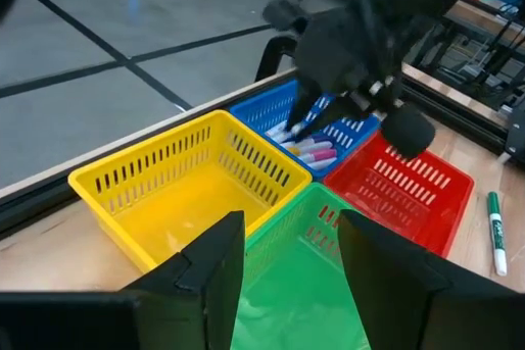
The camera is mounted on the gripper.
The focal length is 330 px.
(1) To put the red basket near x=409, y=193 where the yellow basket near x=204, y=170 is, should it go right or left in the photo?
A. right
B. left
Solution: B. left
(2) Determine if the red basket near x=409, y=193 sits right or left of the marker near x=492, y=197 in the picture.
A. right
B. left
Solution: B. left
